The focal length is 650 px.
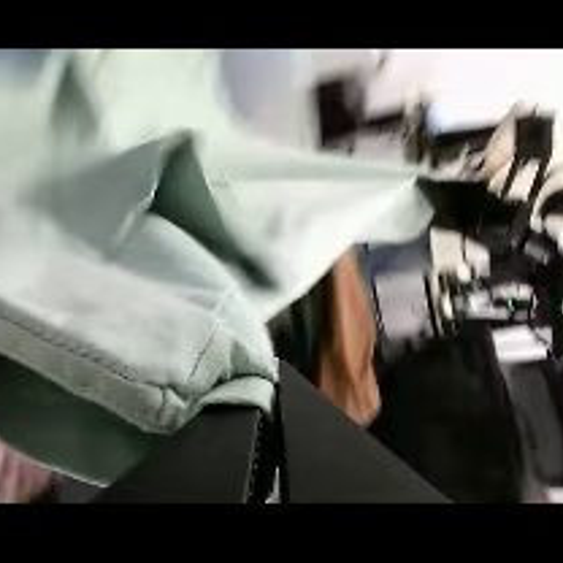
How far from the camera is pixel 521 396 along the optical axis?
5.415 feet

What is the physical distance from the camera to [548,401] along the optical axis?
1632 millimetres

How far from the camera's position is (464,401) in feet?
5.466

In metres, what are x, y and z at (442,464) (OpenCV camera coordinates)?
(0.407, 0.463, 1.647)

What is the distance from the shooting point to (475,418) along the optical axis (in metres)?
1.635

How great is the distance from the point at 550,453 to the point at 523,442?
82 millimetres

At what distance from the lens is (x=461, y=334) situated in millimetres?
1742

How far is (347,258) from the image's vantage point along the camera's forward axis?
1.012 meters

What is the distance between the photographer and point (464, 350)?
172.5cm

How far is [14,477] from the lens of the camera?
0.464m

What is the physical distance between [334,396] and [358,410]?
0.059 metres

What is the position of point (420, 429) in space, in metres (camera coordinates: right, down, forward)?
(0.364, 0.386, 1.703)

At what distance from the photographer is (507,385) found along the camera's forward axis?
5.442 feet

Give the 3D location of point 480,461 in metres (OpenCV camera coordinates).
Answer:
(0.487, 0.442, 1.598)

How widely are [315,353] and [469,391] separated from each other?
82.1 cm
